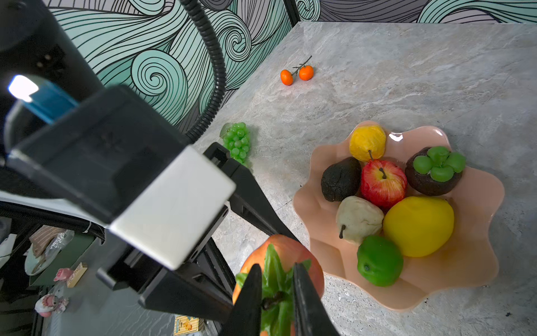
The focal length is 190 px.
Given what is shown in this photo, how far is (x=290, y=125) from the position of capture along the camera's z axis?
49.9cm

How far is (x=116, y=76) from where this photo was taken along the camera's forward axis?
522 millimetres

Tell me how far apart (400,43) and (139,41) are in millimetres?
688

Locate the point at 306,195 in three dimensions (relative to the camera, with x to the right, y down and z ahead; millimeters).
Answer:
(53, 49, 331)

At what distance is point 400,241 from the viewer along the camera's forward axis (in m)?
0.238

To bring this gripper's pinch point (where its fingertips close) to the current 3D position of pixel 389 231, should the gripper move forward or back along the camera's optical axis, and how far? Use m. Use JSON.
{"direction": "forward", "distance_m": 0.157}

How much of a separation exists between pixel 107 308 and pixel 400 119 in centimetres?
79.7

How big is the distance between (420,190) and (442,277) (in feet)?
0.316

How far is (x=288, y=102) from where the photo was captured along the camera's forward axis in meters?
0.544

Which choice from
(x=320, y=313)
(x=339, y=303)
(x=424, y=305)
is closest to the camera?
(x=320, y=313)

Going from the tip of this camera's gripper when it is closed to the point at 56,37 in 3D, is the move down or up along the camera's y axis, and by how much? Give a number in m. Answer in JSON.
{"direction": "up", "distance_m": 0.101}

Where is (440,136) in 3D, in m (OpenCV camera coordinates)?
(0.236, -0.039, 0.271)

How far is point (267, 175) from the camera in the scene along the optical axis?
1.490ft

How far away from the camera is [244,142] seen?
0.493 metres

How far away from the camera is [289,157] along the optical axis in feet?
1.481

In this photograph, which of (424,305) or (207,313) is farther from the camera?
(424,305)

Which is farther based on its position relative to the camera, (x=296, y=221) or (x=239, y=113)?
(x=239, y=113)

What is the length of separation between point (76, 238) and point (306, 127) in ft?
2.598

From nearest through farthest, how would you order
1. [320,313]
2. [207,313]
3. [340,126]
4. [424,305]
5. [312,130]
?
[320,313], [207,313], [424,305], [340,126], [312,130]

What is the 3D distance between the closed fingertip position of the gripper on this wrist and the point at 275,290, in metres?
0.014

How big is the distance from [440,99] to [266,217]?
421 mm

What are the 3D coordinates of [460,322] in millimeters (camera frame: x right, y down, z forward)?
(221, 178, 227)

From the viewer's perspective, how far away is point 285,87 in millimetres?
582

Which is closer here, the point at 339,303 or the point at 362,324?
the point at 362,324

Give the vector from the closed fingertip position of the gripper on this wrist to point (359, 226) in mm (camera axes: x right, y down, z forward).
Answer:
(108, 24, 151)

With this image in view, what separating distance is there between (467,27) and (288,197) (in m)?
0.519

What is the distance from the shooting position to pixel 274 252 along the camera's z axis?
108 millimetres
